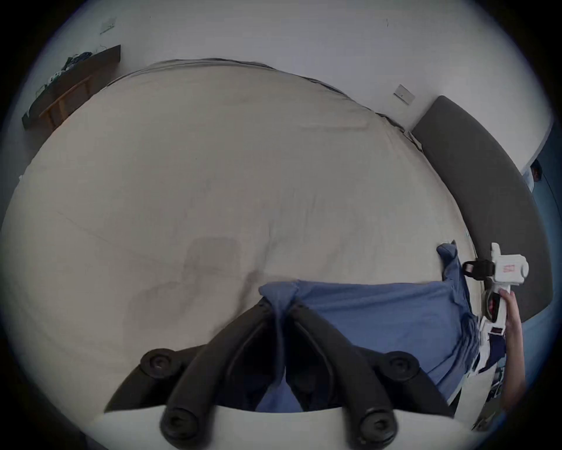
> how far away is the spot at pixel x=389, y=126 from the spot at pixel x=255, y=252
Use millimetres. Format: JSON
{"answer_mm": 1128}
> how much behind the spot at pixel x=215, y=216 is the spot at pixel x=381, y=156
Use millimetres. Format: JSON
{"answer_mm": 239}
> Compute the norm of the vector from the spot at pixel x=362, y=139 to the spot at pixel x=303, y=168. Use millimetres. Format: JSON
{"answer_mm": 314}
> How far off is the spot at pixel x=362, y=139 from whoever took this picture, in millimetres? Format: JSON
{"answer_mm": 422}
